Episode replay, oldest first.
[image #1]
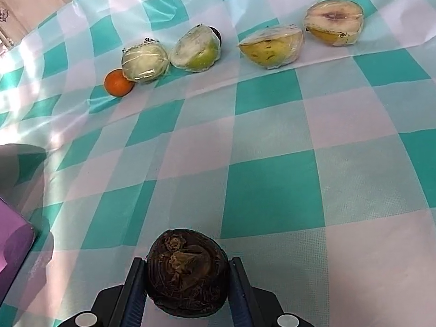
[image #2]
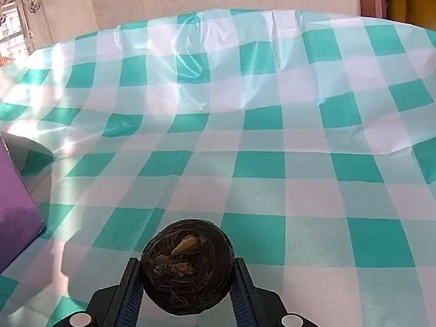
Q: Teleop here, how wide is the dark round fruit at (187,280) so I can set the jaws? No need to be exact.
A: I'd estimate 4 cm.
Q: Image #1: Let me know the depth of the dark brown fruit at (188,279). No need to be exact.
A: It's about 11 cm away.
